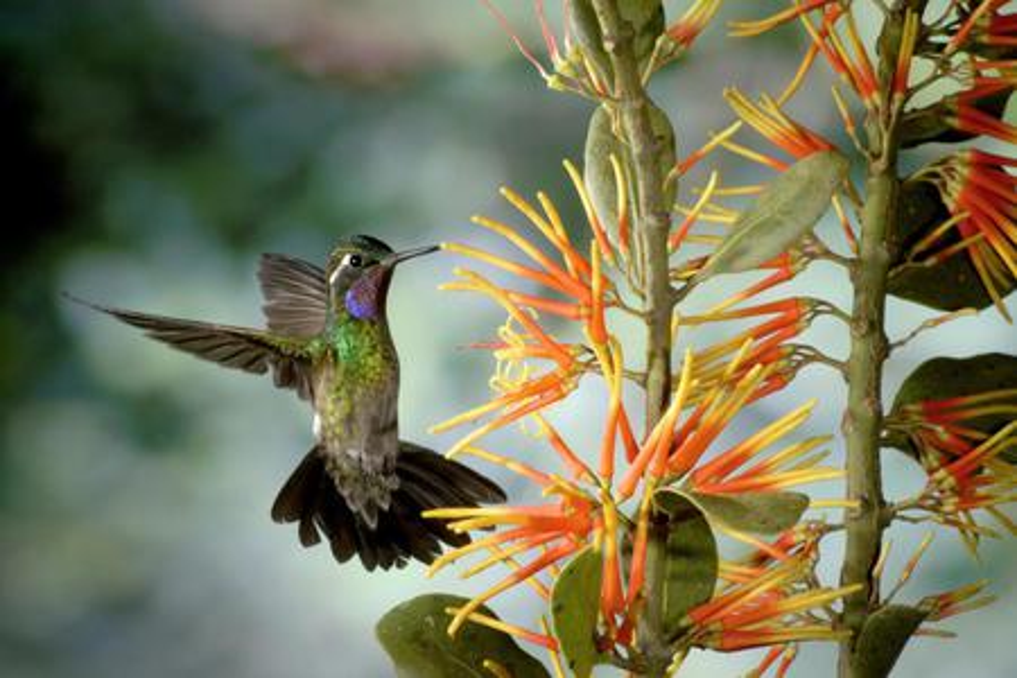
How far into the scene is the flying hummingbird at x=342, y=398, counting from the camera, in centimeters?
67.4 cm

